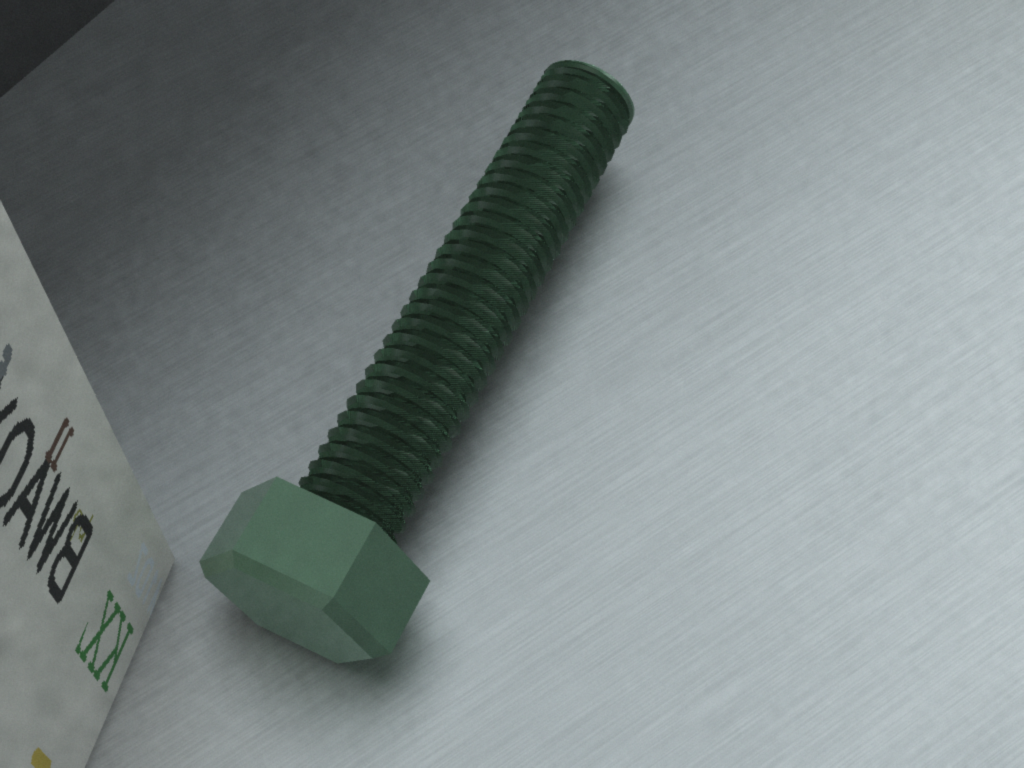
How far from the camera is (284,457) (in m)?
0.30

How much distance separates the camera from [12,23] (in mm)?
330

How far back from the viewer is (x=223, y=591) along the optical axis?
27.9 centimetres

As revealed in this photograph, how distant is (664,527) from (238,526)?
0.08 meters

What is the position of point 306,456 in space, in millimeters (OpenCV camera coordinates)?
(-37, 13, 305)

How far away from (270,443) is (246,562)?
46mm

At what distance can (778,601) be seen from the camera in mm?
292

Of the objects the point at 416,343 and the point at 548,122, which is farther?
the point at 548,122

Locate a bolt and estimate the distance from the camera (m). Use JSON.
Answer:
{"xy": [419, 389], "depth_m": 0.284}

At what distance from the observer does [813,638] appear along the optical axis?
0.29m

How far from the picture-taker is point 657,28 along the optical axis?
1.146ft

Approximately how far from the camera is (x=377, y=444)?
11.04 inches

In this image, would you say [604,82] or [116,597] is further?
[604,82]

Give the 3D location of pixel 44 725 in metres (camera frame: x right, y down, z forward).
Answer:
(-0.071, 0.052, 0.254)

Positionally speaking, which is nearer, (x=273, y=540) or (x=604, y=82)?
(x=273, y=540)

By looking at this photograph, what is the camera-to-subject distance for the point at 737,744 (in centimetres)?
28.1

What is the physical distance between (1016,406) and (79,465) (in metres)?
0.17

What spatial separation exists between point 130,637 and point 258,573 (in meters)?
0.03
